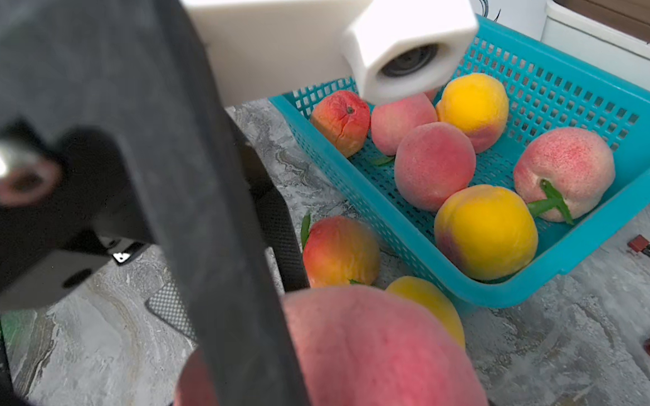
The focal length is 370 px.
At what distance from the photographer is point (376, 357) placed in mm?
70

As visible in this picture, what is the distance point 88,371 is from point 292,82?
0.350 meters

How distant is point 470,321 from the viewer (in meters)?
0.320

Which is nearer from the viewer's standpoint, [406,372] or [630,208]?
[406,372]

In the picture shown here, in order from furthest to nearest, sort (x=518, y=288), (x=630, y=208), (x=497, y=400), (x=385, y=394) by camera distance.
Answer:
1. (x=497, y=400)
2. (x=630, y=208)
3. (x=518, y=288)
4. (x=385, y=394)

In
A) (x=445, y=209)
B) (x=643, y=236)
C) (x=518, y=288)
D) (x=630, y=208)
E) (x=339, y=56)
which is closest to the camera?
(x=339, y=56)

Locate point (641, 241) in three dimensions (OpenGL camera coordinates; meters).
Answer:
(0.293, -0.034, -0.339)

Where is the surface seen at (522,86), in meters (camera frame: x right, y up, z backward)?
(0.218, 0.119, -0.409)

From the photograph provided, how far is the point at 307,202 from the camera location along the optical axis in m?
0.426

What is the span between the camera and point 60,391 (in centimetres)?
32.3

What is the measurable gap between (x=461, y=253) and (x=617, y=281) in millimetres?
154

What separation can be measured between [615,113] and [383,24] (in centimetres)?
35.9

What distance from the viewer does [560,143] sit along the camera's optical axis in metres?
0.324

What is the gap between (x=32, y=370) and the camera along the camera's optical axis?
0.337 meters

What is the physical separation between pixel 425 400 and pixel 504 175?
400 mm

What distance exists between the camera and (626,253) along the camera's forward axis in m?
0.342

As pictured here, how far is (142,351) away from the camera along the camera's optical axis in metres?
0.337

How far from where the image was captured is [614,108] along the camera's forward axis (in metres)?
0.337

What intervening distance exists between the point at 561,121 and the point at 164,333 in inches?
17.29

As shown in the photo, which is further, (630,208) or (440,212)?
(440,212)

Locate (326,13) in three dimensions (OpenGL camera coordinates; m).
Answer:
(0.000, 0.039, -0.083)

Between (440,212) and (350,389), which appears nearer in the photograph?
(350,389)

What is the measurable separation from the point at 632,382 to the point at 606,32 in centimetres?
27.8
